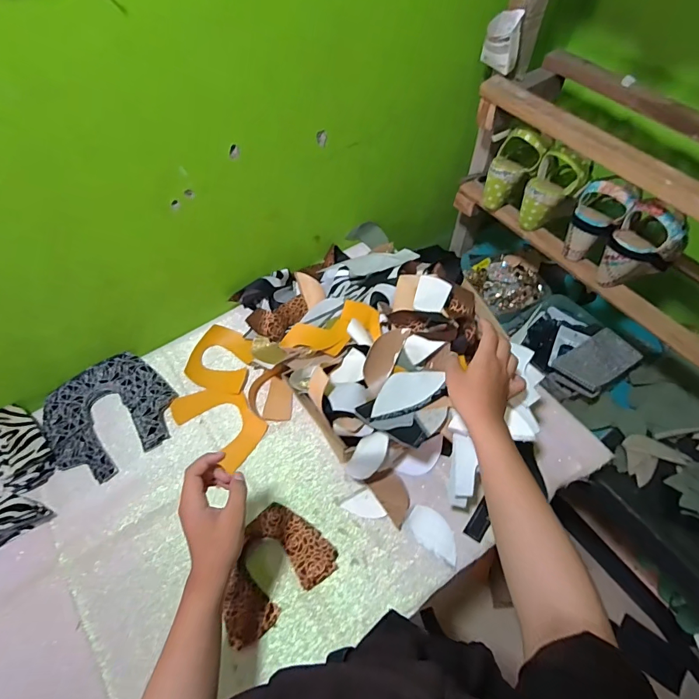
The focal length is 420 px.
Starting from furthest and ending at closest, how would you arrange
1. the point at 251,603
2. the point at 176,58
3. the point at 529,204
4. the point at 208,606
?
the point at 529,204
the point at 251,603
the point at 176,58
the point at 208,606

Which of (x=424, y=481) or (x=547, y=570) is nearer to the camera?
(x=547, y=570)

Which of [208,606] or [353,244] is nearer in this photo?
[208,606]

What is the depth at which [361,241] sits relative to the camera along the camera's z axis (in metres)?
0.922

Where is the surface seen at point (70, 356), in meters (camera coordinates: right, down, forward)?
(-0.493, 0.012, 0.742)

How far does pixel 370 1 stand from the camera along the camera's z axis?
0.578 meters

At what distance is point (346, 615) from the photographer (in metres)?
0.573

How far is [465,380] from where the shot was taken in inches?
19.58

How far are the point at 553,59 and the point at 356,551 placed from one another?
3.032ft

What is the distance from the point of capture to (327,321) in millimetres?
747

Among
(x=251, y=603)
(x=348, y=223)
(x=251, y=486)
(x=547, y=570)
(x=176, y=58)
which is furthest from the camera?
(x=348, y=223)

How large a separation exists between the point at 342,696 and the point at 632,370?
0.897 meters

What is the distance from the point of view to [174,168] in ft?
1.945

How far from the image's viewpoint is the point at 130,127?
522 millimetres

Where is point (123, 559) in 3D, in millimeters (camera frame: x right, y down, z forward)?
(-331, 308, 615)

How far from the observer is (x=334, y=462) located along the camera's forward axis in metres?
0.679

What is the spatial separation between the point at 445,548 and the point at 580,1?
1.046 meters

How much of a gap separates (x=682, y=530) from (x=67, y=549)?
103.0cm

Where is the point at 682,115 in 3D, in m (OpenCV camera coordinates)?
(0.519, -0.364, 0.653)

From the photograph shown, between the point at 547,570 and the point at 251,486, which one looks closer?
the point at 547,570

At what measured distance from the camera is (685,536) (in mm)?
757

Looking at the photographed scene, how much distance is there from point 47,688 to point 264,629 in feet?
0.916

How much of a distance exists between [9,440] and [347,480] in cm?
54.6
